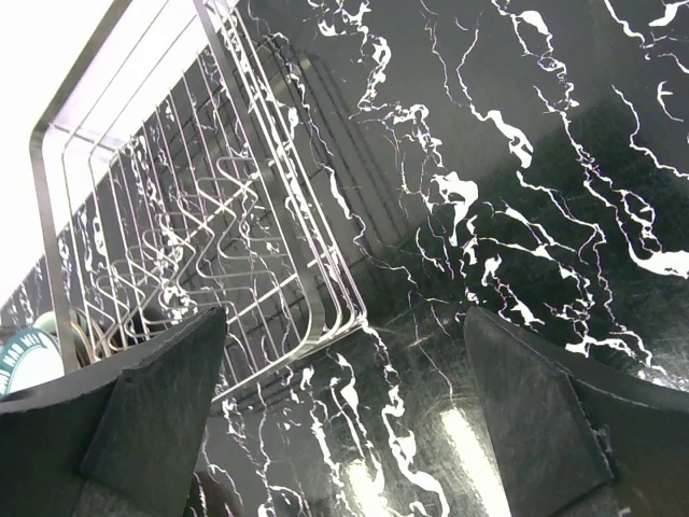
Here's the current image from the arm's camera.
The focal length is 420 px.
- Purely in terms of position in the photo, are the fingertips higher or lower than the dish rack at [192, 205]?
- lower
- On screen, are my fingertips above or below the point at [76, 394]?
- above
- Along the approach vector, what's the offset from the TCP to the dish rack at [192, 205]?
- approx. 294 millimetres
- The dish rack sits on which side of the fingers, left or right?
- left
